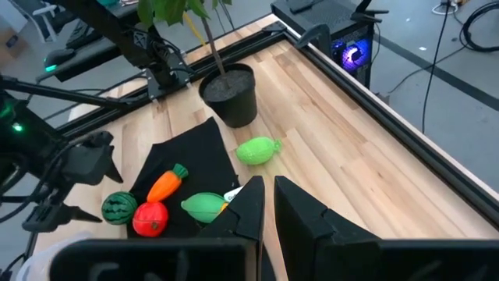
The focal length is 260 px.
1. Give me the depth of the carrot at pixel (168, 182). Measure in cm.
47.8 centimeters
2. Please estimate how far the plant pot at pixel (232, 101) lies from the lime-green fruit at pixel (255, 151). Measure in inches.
4.3 inches
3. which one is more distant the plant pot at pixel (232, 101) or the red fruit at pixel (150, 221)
the plant pot
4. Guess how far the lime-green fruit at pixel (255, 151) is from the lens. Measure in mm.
457 millimeters
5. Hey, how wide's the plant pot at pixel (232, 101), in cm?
10.0 centimeters
